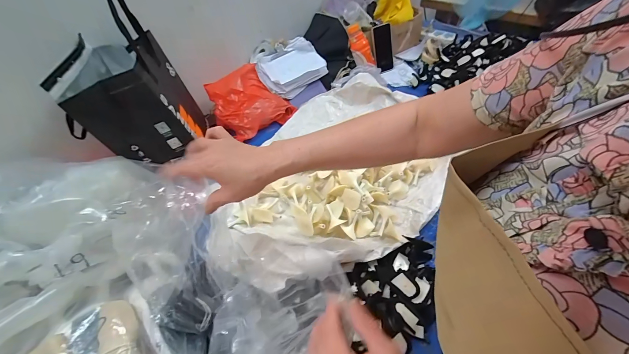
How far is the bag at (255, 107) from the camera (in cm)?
86.9
